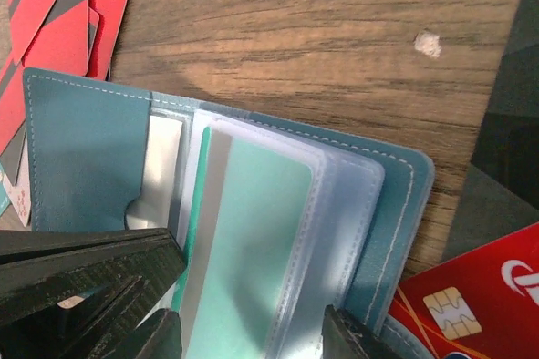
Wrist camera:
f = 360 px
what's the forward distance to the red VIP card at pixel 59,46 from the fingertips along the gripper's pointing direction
14.1 cm

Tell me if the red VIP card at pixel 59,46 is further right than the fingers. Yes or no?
no

